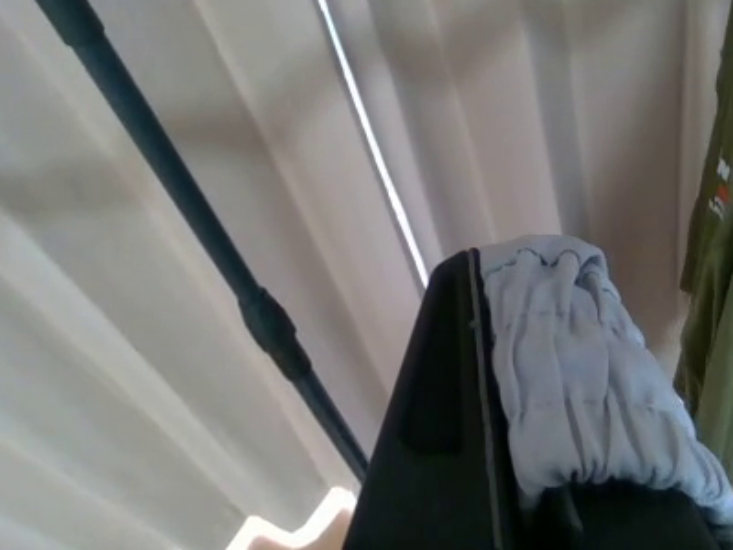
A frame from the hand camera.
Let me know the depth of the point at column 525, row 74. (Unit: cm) 63.9 centimeters
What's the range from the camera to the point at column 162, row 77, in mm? 587 millimeters
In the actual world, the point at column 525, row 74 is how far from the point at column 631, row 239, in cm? 33.4 centimeters
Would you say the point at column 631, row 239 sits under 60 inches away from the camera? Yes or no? yes
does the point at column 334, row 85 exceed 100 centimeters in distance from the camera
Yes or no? no
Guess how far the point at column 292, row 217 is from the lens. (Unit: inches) 27.7 inches
